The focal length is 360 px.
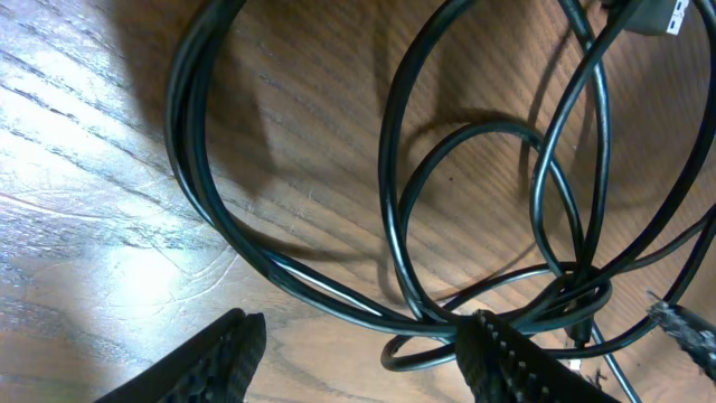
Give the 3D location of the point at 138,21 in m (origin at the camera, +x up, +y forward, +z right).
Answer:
(0.040, 0.080, -0.049)

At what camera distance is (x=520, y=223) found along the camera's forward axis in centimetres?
17.2

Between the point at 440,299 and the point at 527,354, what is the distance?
0.373ft

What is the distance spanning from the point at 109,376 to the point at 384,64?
5.71 inches

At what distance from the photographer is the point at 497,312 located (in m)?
0.211

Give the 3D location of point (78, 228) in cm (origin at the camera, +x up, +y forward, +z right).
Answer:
(-0.7, 9.9, -7.7)

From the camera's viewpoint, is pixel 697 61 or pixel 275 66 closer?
pixel 275 66

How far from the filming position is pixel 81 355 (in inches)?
4.78

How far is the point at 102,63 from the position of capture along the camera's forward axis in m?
0.081

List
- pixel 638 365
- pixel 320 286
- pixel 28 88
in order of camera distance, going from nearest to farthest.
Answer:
pixel 28 88 → pixel 320 286 → pixel 638 365

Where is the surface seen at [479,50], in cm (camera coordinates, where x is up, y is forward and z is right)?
(4.8, 11.5, 3.8)

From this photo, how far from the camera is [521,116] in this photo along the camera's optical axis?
0.448ft

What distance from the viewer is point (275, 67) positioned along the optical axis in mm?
96

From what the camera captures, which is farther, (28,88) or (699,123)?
(699,123)

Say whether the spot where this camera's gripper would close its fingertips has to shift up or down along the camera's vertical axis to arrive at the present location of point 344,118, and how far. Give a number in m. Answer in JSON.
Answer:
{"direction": "up", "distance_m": 0.059}

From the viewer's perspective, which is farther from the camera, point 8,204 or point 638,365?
point 638,365

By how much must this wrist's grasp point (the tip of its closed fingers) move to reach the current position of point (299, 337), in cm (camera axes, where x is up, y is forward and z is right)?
(-2.5, 6.2, -2.6)

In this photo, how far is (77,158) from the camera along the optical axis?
9.0 centimetres

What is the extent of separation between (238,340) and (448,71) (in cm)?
9.9

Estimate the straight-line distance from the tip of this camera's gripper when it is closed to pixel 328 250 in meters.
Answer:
0.045

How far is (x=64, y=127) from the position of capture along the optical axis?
0.280 feet

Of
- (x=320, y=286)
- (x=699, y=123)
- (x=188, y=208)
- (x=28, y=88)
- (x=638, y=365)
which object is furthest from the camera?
(x=638, y=365)

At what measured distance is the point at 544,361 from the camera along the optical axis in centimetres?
6.6

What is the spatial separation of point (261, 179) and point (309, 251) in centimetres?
3.5

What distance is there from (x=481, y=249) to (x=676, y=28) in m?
0.107

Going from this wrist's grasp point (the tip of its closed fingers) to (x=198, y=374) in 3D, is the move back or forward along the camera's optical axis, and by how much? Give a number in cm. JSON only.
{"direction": "back", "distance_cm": 2.5}

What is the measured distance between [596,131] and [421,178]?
0.302 feet
